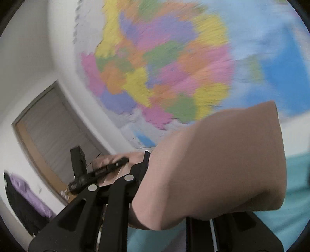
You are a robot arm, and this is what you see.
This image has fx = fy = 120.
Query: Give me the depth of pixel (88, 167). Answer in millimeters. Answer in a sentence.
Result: In camera coordinates, pixel (88, 167) has a depth of 1186 millimeters.
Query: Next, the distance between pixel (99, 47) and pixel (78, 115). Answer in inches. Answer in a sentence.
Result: The actual distance between pixel (99, 47) and pixel (78, 115) is close to 47.1 inches.
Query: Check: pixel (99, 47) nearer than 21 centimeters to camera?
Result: no
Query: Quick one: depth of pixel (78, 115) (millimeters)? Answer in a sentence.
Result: The distance between the lens and pixel (78, 115) is 1224 millimeters.
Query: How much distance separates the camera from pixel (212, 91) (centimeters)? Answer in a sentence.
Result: Seen from the camera, pixel (212, 91) lies at a depth of 19.8 centimeters.
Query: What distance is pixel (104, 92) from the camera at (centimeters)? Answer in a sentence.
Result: The z-distance from the camera to pixel (104, 92) is 48.4 centimeters.
